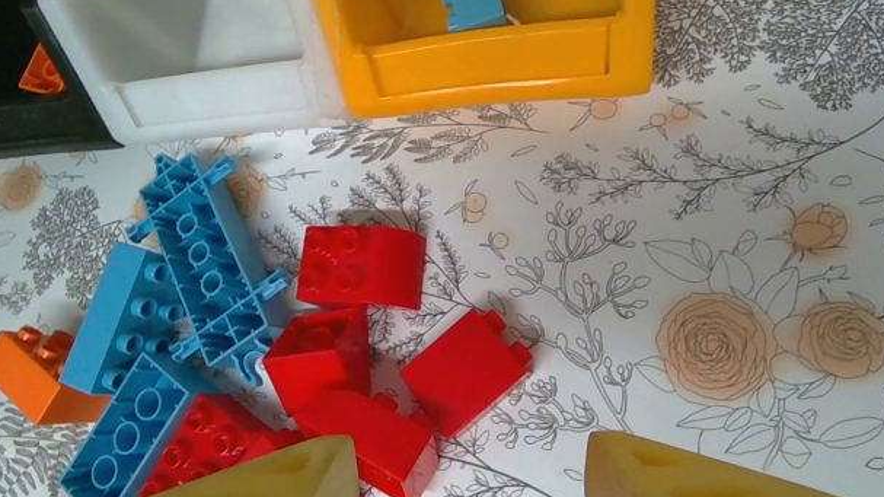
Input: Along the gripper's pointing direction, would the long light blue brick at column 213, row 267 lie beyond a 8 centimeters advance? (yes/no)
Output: Yes.
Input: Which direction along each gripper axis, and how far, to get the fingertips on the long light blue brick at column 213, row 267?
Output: 110 millimeters left, then 43 millimeters down, then 152 millimeters forward.
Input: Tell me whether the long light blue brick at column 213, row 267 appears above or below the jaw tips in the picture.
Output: Above.
